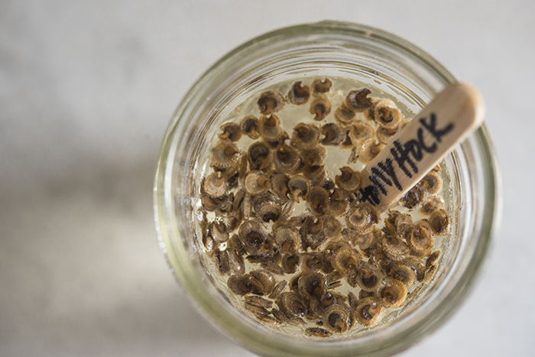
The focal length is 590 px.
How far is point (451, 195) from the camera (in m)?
0.19
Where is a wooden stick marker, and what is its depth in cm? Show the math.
Pixel: (422, 145)
Edge pixels: (361, 200), (477, 92)
Apparent size = √((477 − 361)² + (200 − 92)²) = 158 px
Actual size ≈ 3.9 cm
Depth = focal length × actual size / apparent size = 590 × 3.9 / 158 = 14.6 cm
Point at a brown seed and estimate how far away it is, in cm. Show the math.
Pixel: (420, 239)
Edge pixels: (419, 221), (422, 255)
Apparent size = √((422 − 419)² + (255 − 221)²) = 34 px
Actual size ≈ 1.0 cm
Depth = focal length × actual size / apparent size = 590 × 1.0 / 34 = 17.4 cm
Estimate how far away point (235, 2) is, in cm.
23.6
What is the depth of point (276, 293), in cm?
17.9
